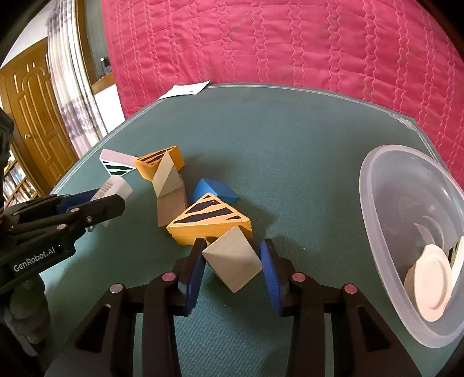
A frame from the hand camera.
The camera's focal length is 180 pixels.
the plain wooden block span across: 29 millimetres
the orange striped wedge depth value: 117 millimetres
